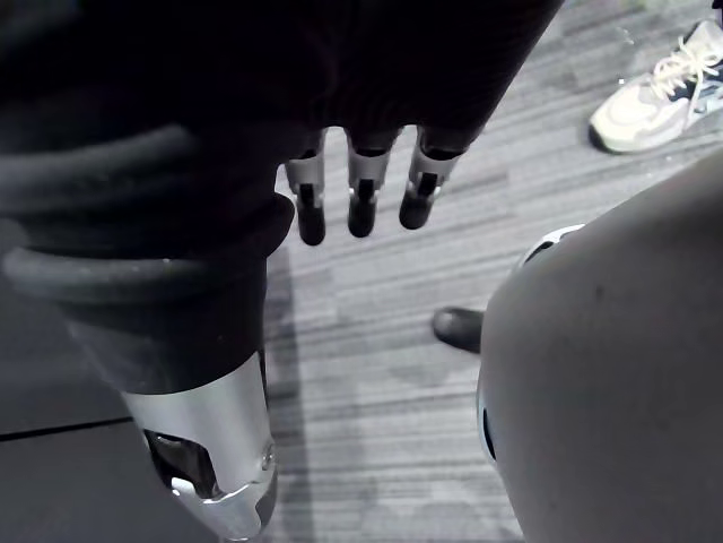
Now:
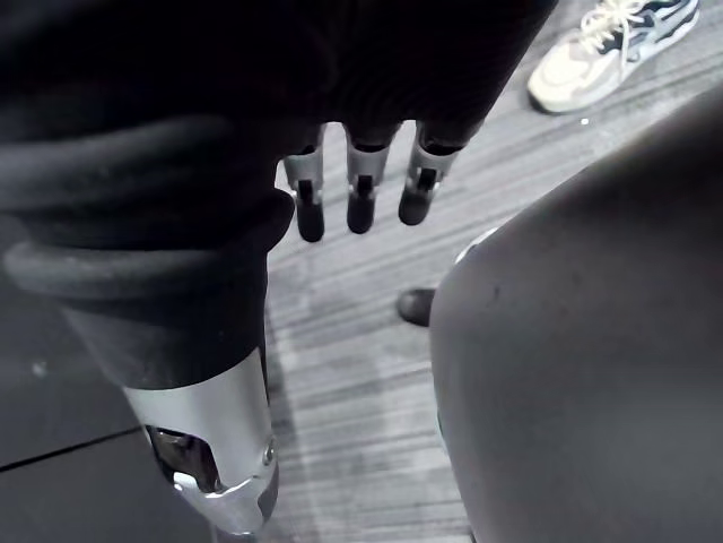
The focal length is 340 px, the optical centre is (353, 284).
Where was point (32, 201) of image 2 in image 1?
on the gripper
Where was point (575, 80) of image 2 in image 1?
[641, 122]
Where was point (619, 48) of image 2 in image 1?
[689, 97]
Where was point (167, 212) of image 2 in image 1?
on the gripper
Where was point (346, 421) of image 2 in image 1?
[362, 440]
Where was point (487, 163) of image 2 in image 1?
[540, 192]
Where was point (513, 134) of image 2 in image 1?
[570, 167]
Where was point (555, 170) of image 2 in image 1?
[610, 207]
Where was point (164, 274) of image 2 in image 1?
on the gripper
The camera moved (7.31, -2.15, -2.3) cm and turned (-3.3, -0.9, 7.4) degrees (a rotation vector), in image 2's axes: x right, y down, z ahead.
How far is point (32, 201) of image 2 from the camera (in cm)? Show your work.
Same point in image 1: it moves with the camera, so can't triangulate
Estimated depth ≈ 4.4 cm
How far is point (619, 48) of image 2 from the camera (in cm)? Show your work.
Same point in image 1: (689, 97)
Lens distortion: too large to triangulate
Estimated depth ≈ 48.0 cm
